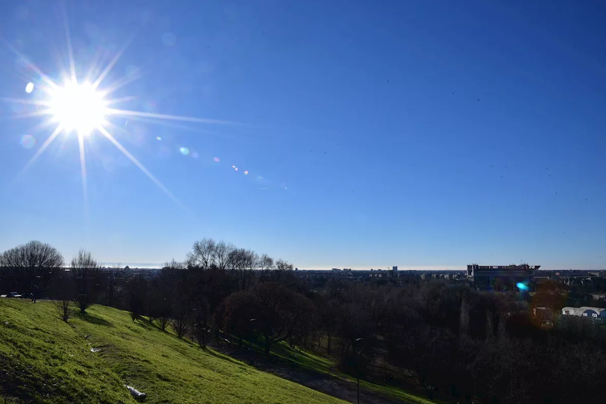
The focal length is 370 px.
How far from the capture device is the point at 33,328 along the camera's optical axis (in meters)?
16.5

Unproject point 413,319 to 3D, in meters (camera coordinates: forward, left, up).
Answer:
(61.41, -18.42, -19.71)

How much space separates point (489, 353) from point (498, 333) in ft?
39.2

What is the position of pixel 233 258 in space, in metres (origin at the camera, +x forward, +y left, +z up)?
(73.10, 13.95, -11.46)

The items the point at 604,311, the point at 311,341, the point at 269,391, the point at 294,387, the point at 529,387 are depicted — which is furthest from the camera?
the point at 604,311

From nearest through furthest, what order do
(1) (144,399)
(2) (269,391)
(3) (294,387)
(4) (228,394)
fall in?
1. (1) (144,399)
2. (4) (228,394)
3. (2) (269,391)
4. (3) (294,387)

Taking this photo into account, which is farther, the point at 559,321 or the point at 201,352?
the point at 559,321

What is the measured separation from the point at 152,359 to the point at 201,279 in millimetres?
42776

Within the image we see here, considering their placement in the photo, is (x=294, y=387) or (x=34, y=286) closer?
(x=294, y=387)

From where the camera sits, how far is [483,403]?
4202 cm

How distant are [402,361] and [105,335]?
42.9 meters

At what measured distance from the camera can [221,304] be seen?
4862 cm

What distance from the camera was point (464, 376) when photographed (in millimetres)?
46196

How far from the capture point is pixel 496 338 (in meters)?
55.4

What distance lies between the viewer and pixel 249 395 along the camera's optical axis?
1772cm

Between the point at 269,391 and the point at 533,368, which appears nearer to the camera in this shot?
the point at 269,391

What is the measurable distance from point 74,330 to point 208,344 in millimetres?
22055

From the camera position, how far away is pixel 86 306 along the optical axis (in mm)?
31818

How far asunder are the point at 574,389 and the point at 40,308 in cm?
5095

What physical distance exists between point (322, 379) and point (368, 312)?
3046 centimetres

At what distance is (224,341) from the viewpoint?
4542cm

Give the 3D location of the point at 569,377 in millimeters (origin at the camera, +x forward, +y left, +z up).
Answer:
(40511, -29086, -19198)

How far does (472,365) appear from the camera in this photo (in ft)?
146
